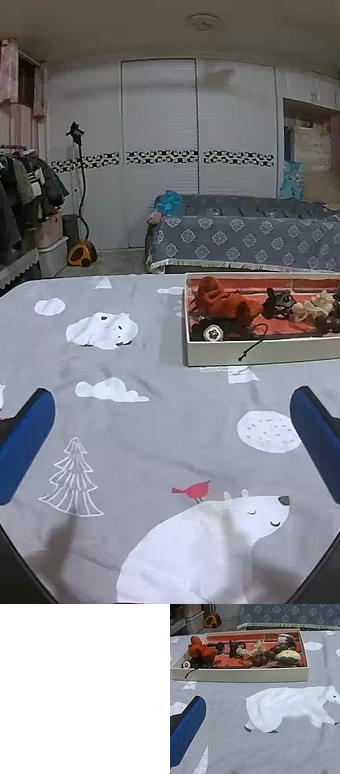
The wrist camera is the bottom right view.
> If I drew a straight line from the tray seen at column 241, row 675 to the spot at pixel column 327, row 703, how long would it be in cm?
around 18.2 centimetres
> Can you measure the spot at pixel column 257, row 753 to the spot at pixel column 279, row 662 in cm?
around 21.0 centimetres
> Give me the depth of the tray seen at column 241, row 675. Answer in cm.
around 36.1 centimetres
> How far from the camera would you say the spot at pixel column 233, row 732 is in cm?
around 26.6 centimetres
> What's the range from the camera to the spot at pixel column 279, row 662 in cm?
around 36.5 centimetres
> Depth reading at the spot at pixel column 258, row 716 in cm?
around 28.7 centimetres
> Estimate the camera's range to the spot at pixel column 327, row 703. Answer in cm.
around 27.9 centimetres
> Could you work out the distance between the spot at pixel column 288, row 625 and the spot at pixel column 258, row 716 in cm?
around 144.6 centimetres
